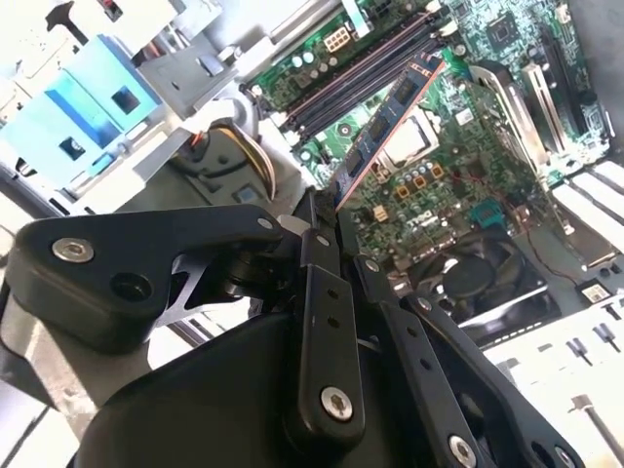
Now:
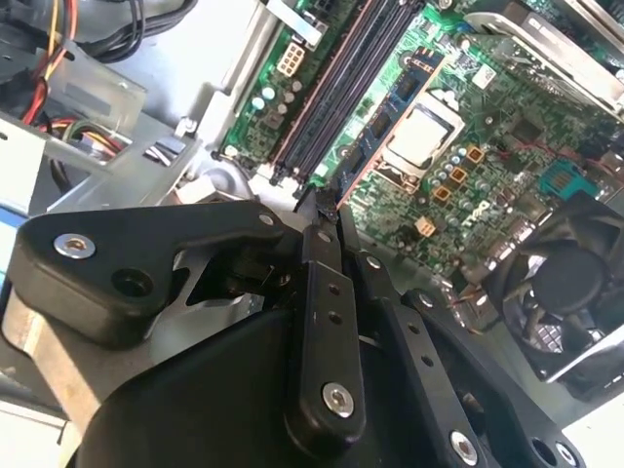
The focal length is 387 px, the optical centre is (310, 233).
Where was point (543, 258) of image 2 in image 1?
[456, 262]
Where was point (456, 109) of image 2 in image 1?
[437, 132]
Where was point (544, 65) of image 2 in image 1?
[507, 122]
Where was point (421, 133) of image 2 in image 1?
[407, 138]
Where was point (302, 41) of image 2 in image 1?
[352, 29]
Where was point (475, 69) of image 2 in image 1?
[460, 109]
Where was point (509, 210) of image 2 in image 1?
[444, 223]
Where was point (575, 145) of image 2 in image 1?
[504, 194]
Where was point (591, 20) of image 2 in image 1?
[544, 109]
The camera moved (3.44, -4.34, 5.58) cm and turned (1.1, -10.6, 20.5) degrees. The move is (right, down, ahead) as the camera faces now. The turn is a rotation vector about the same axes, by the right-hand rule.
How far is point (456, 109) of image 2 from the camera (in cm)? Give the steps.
In image 1: (437, 132)
Lens distortion: small
Corrected for the turn = (437, 132) rotated by (-1.1, 10.6, -20.5) degrees = (473, 79)
Parallax in y = 79 - 109 = -30 px
Pixels from centre = 79 - 233 = -154 px
Depth = (focal length * move down - pixels from centre * move ahead) / parallax = (387 * (-4.34) - (-154) * 5.58) / (-30) = (-1679.58 - (-859.32)) / (-30) = -820.26 / (-30) = 27.3 cm
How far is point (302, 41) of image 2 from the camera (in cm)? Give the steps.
In image 1: (352, 29)
Lens distortion: small
Corrected for the turn = (352, 29) rotated by (-1.1, 10.6, -20.5) degrees = (349, 20)
Parallax in x = 349 - 302 = 47 px
Pixels from centre = 349 - 310 = 39 px
Depth = (focal length * move right - pixels from centre * move ahead) / parallax = (387 * 3.44 - 39 * 5.58) / 47 = (1331.28 - 217.62) / 47 = 1113.66 / 47 = 23.7 cm
